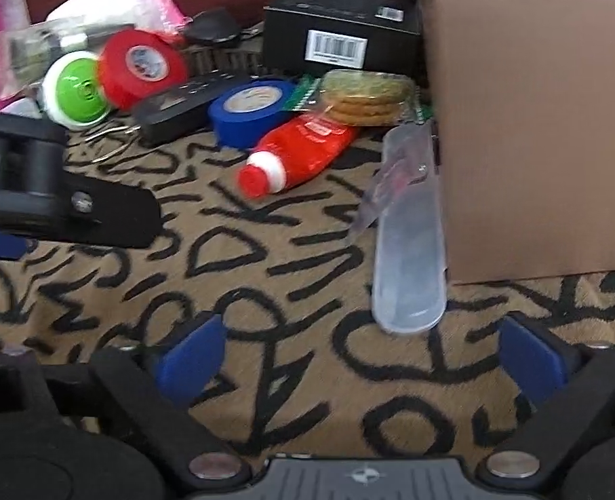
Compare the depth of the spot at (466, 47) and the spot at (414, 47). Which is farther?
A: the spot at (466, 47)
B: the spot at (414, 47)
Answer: B
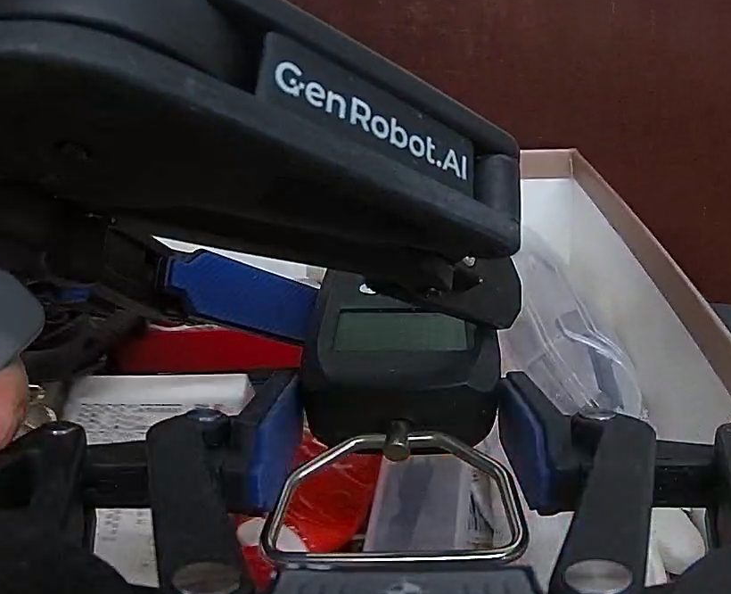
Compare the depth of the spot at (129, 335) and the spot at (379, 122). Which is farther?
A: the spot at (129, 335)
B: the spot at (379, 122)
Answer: A
